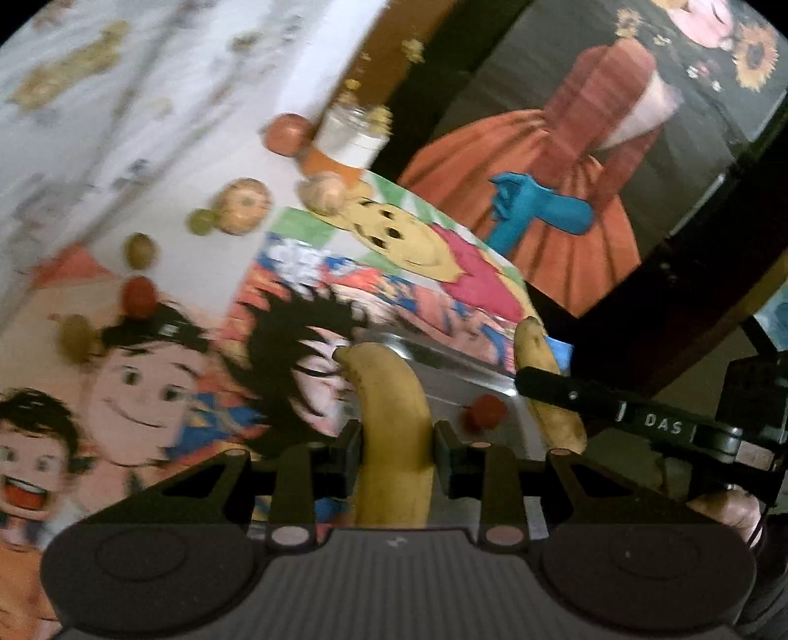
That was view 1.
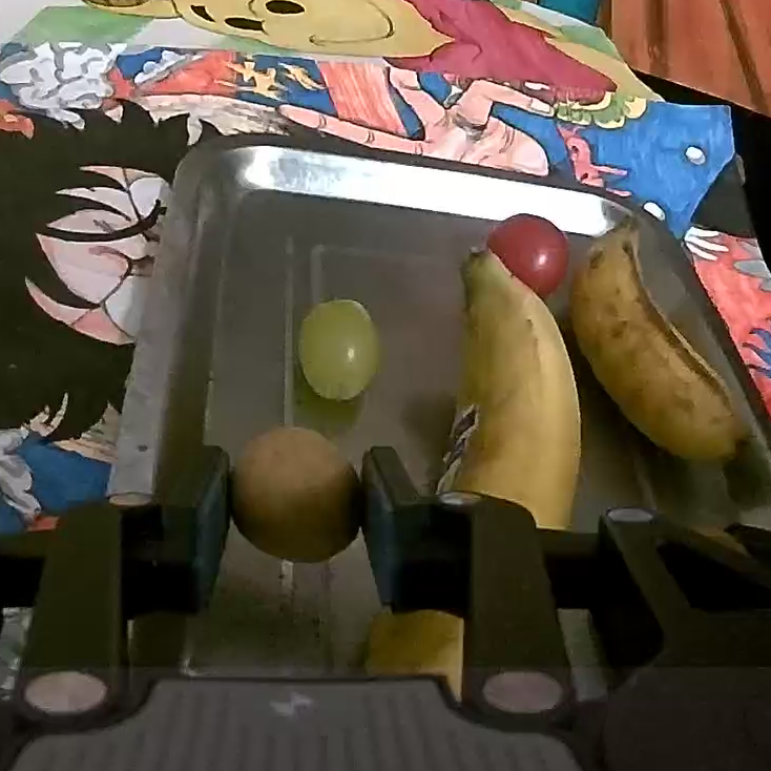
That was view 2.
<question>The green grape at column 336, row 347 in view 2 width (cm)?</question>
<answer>I'd put it at 2.3 cm.</answer>
